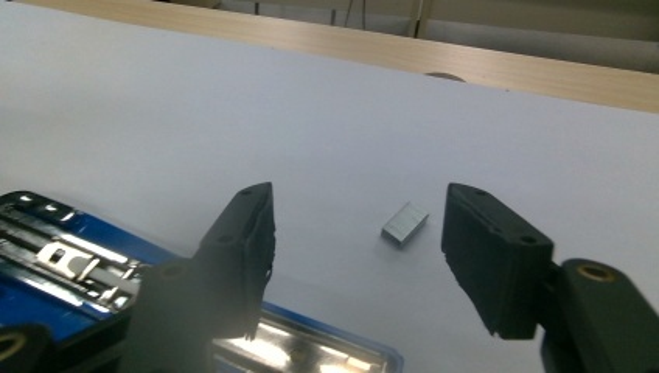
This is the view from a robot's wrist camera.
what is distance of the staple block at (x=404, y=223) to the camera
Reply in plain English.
The staple block at (x=404, y=223) has a depth from the camera of 0.172 m.
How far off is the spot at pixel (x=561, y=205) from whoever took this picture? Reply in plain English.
The distance from the camera to the spot at pixel (x=561, y=205) comes out to 0.187 m.
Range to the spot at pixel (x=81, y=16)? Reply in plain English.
In this image, the depth of the spot at pixel (x=81, y=16) is roughly 0.349 m.
